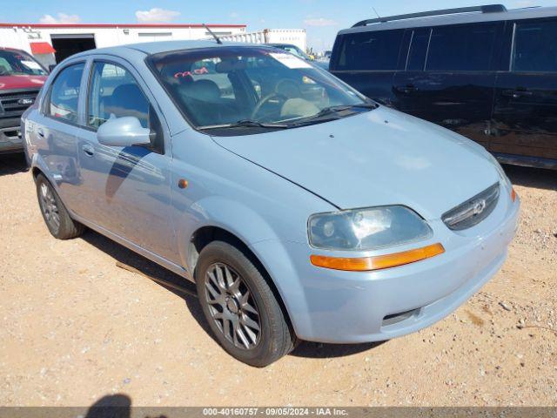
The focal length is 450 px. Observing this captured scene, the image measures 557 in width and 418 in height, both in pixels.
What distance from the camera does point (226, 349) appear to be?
2.64 m

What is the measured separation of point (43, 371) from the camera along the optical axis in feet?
8.65

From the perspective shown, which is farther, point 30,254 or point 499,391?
point 30,254

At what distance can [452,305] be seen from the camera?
7.38 ft

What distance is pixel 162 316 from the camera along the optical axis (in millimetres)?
3076

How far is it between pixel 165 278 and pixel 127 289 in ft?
1.00

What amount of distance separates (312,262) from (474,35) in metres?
4.66

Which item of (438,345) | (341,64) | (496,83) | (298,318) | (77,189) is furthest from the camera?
(341,64)

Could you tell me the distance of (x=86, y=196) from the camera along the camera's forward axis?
352 centimetres

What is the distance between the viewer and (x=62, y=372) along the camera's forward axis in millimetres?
2617

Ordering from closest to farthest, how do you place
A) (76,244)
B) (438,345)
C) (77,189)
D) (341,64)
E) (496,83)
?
(438,345) → (77,189) → (76,244) → (496,83) → (341,64)

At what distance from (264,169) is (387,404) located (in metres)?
1.33

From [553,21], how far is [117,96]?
4.57m

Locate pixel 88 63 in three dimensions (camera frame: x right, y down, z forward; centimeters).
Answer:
(-149, -114, 351)

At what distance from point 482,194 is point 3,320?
10.7ft

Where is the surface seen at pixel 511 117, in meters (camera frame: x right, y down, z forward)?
(2.65, -1.03, 5.08)

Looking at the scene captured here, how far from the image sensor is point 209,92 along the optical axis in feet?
9.42

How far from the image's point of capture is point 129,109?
2996 mm

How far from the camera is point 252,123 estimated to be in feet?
8.91

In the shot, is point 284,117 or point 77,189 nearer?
point 284,117

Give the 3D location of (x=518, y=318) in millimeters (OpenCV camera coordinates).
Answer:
(1493, 680, 2779)

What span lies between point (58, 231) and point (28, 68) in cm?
547

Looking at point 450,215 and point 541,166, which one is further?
point 541,166
